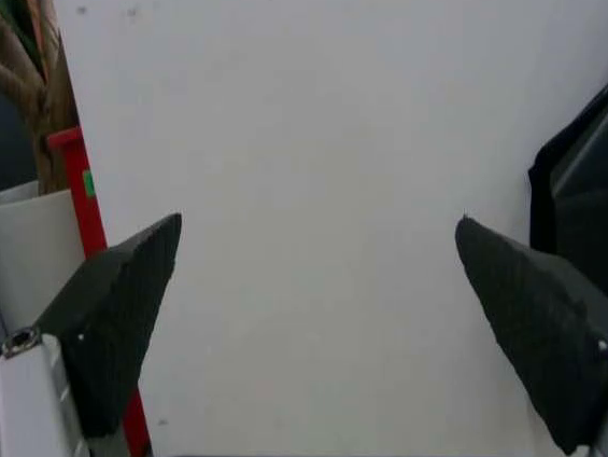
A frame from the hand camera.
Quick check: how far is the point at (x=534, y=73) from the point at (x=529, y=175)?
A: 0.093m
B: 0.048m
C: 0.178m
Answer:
A
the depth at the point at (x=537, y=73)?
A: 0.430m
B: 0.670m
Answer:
A
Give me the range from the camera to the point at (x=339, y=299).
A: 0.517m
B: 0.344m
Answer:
A
